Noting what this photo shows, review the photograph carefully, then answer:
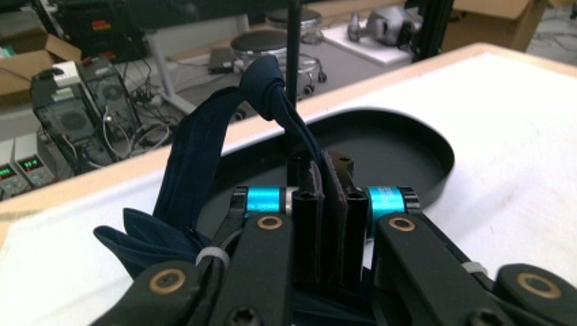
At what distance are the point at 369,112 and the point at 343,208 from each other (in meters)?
0.32

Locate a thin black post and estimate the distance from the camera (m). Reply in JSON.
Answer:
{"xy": [293, 67], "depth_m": 0.264}

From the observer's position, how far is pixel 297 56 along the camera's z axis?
10.23 inches

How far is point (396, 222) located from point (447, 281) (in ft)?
0.07

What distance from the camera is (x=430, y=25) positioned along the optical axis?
134.1 cm

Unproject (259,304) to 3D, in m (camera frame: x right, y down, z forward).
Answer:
(-0.005, 0.023, 0.048)

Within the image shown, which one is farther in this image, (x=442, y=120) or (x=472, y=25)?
(x=472, y=25)

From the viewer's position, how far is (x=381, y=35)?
2.34m

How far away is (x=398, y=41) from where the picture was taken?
2.31 metres

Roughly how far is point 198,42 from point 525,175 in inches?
76.17

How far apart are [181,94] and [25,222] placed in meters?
1.73

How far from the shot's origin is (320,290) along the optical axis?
0.09 m

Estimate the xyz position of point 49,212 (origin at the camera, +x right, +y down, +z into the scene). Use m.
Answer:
(-0.244, 0.052, 0.300)

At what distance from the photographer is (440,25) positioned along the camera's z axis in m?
1.32

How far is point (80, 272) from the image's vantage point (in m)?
0.24

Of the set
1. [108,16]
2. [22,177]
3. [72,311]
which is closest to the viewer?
[72,311]

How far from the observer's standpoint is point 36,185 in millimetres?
1275

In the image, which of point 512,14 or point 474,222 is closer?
point 474,222

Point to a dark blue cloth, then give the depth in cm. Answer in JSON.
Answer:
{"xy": [204, 163], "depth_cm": 13.4}
